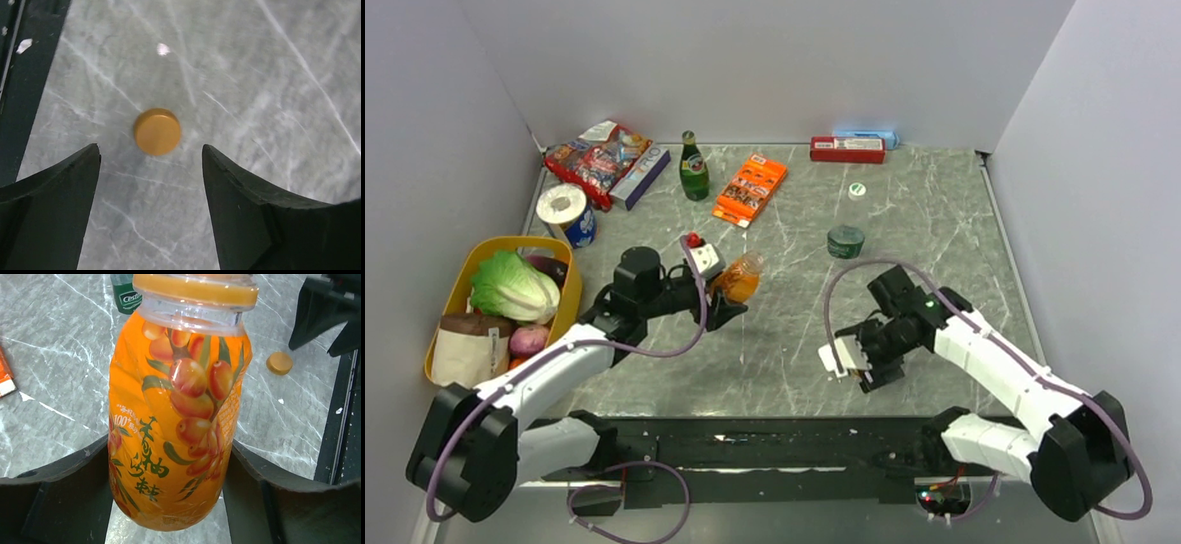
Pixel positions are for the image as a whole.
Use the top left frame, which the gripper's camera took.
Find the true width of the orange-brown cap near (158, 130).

40 millimeters

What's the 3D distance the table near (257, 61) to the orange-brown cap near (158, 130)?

101 millimeters

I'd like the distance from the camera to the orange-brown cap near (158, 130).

210 millimeters

